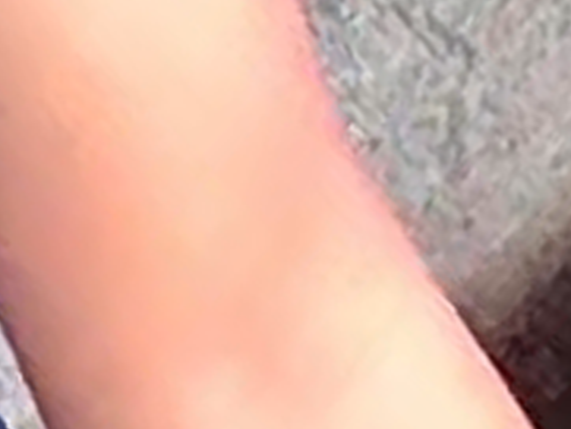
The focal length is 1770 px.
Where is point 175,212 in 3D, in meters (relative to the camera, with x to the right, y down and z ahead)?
(-0.018, 0.000, 0.296)

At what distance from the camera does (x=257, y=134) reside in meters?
0.30

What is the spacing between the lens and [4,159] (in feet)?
0.98

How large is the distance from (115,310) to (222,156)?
3.4cm

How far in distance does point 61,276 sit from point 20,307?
0.02 m

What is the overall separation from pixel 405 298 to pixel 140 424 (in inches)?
2.26

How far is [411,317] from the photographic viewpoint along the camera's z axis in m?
0.34

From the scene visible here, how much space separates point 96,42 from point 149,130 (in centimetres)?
1.8

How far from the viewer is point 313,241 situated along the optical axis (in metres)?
0.32

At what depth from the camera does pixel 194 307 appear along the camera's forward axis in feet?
1.01

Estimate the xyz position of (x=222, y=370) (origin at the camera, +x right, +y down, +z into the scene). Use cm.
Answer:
(-1.1, 2.8, 31.6)

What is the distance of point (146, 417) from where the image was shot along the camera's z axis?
0.32 meters

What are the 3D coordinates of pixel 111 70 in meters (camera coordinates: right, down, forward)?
(-0.027, -0.022, 0.281)

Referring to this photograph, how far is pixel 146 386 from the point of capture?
314mm

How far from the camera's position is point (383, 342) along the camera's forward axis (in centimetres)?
33.9

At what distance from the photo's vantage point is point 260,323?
31.6cm

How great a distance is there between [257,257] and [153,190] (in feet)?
0.08
